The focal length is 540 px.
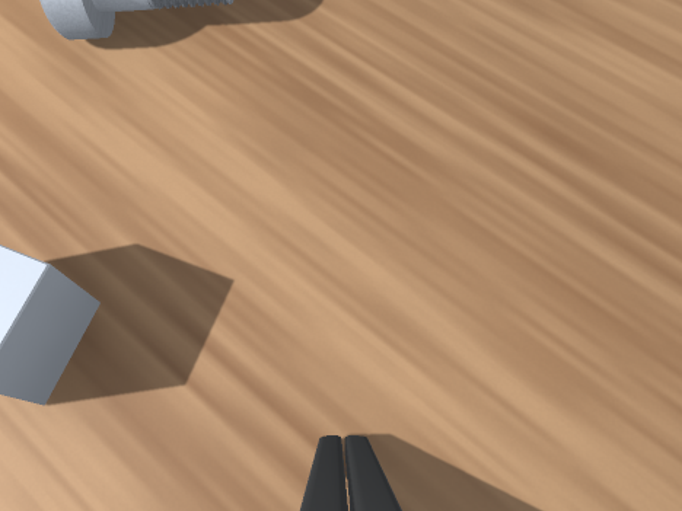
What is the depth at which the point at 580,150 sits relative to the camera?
0.534 ft

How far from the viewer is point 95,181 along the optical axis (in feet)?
0.512

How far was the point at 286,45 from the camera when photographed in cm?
17.6

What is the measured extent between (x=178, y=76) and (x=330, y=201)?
0.066 meters

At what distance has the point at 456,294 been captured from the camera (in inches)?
5.73

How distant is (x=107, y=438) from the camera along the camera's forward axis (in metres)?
0.129

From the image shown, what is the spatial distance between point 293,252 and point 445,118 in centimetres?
6.2

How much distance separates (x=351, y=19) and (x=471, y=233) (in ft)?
0.271

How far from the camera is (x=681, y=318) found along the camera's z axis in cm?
14.5

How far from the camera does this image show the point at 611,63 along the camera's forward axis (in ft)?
0.574

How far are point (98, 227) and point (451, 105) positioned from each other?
4.33 inches

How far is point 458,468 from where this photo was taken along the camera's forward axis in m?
0.129

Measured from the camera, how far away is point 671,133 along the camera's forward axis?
0.543 ft

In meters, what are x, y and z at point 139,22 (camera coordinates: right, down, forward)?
(-0.068, -0.078, 0.179)

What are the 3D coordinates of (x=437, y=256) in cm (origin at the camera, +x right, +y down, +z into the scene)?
(2.6, 0.0, 14.9)

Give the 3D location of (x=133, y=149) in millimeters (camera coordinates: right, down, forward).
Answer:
(-63, -32, 161)
